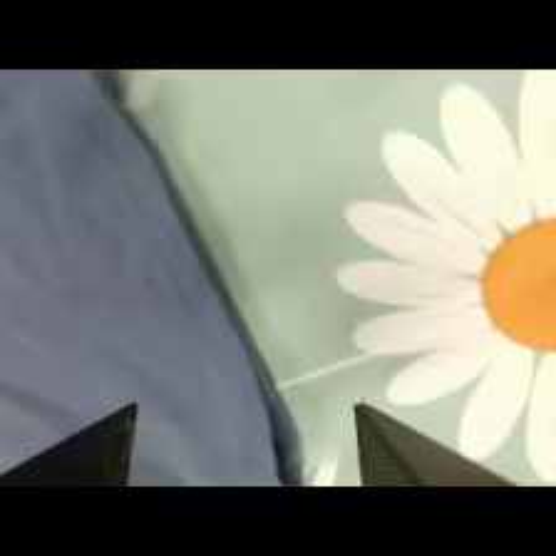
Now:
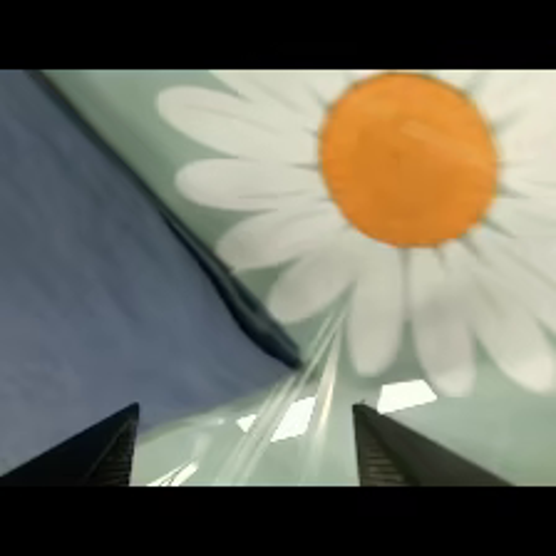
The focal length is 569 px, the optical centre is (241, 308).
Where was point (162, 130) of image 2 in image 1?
[344, 232]
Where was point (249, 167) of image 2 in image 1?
[414, 271]
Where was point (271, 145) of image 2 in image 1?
[440, 257]
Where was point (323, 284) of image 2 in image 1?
[454, 375]
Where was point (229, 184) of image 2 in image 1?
[391, 282]
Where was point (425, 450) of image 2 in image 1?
on the gripper
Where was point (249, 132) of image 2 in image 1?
[423, 245]
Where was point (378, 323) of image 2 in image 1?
[495, 415]
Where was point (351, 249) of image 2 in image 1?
[487, 348]
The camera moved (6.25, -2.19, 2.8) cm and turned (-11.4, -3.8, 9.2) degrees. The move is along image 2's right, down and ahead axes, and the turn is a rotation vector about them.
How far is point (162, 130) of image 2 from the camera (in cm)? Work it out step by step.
Same point in image 1: (344, 232)
Lens distortion: small
Without the rotation = (344, 232) rotated by (11.4, 3.8, -9.2) degrees = (366, 90)
Shift in x = 366 - 162 = 204 px
Pixels from centre = 366 - 241 = 125 px
Depth = (focal length * move right - pixels from centre * move ahead) / shift = (569 * 6.25 - 125 * 2.8) / 204 = (3556.25 - 350) / 204 = 3206.25 / 204 = 15.7 cm
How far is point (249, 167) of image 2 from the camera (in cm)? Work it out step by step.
Same point in image 1: (414, 271)
Lens distortion: small
Without the rotation = (414, 271) rotated by (11.4, 3.8, -9.2) degrees = (446, 120)
Shift in x = 446 - 249 = 197 px
Pixels from centre = 446 - 241 = 205 px
Depth = (focal length * move right - pixels from centre * move ahead) / shift = (569 * 6.25 - 205 * 2.8) / 197 = (3556.25 - 574) / 197 = 2982.25 / 197 = 15.1 cm
